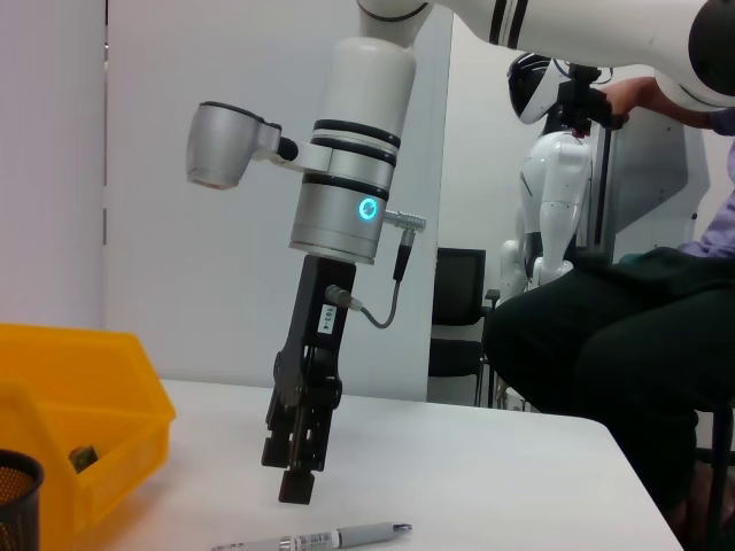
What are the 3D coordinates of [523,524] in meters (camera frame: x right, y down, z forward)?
(0.122, 0.183, 0.525)

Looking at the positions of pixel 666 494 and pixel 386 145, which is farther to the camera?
pixel 666 494

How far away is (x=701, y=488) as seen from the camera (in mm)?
1254

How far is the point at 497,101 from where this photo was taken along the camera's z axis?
8.840 ft

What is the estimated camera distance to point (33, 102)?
702mm

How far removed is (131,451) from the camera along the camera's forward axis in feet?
1.56

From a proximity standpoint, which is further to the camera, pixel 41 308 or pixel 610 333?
pixel 610 333

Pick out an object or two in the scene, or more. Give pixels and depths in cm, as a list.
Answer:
- seated person [620,343]: 100.4 cm

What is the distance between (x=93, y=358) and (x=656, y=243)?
1.71 m

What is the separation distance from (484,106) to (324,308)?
2390 millimetres

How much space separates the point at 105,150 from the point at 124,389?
40.6 centimetres

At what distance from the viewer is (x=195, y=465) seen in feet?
1.97

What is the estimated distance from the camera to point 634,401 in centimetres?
98.6

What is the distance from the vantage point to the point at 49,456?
1.336ft

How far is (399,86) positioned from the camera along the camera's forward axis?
0.47 m

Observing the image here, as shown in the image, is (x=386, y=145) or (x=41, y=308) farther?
(x=41, y=308)

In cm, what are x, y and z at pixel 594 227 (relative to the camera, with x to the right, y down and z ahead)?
(65.8, -14.2, 197.2)

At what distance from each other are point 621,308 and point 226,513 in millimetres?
846
